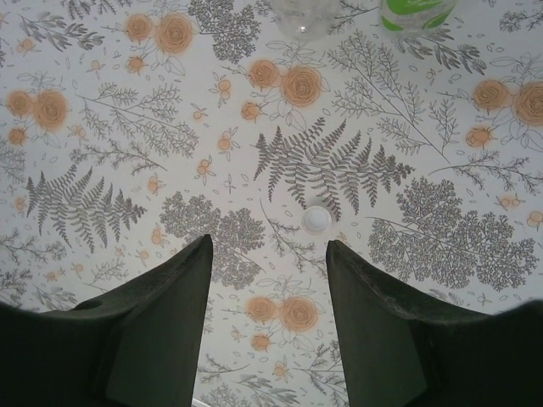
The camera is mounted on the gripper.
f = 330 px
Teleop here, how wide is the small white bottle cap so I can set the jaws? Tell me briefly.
About 30 mm across.
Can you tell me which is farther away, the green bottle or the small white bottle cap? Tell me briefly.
the small white bottle cap
